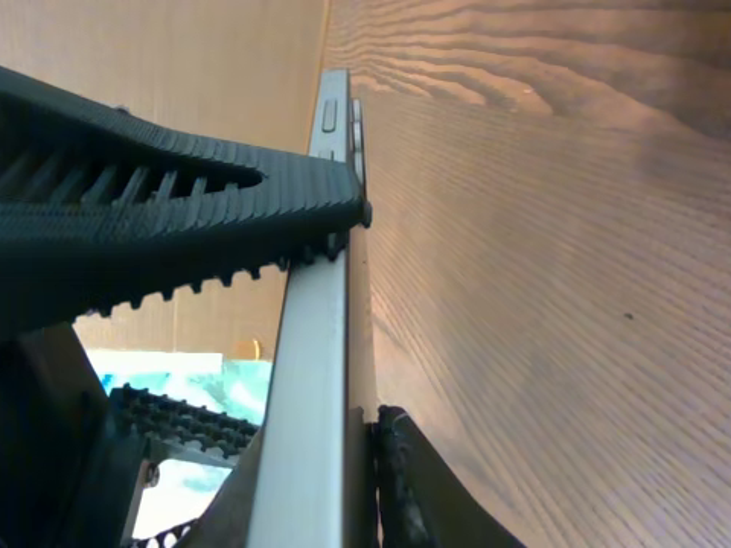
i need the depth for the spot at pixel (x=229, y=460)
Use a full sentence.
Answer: From the viewpoint of this photo, the spot at pixel (x=229, y=460) is 125 mm away.
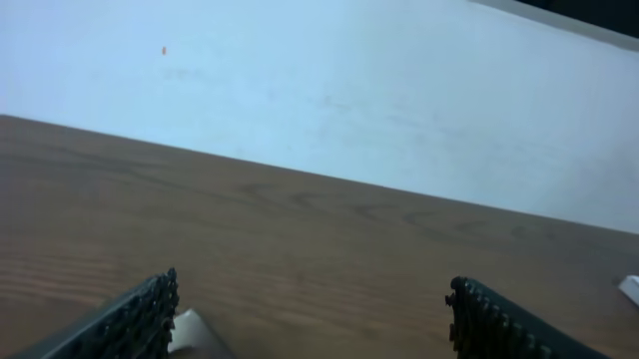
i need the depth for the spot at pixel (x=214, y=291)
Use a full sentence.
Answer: From the viewpoint of this photo, the spot at pixel (x=214, y=291) is 341 mm away.
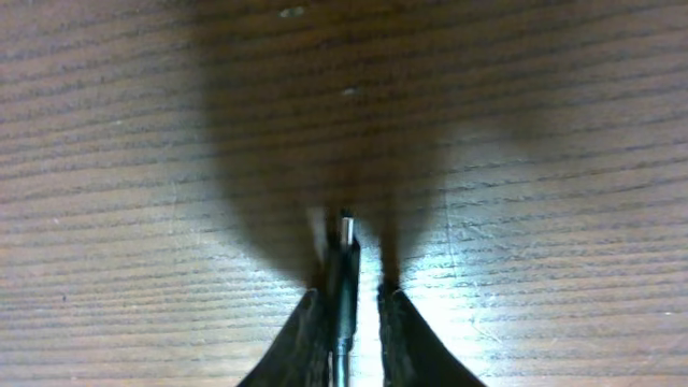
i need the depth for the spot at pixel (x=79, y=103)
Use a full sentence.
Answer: From the viewpoint of this photo, the spot at pixel (x=79, y=103) is 72 mm away.
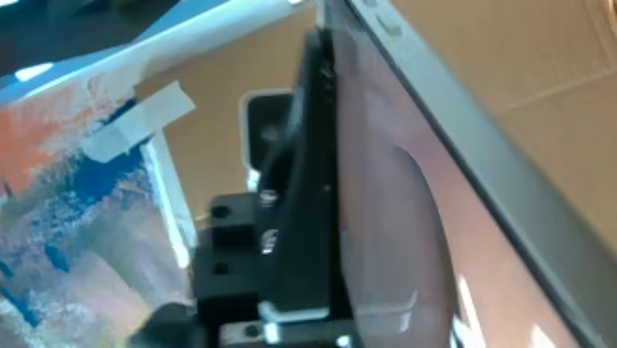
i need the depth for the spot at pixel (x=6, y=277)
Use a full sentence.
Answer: From the viewpoint of this photo, the spot at pixel (x=6, y=277) is 887 mm away.
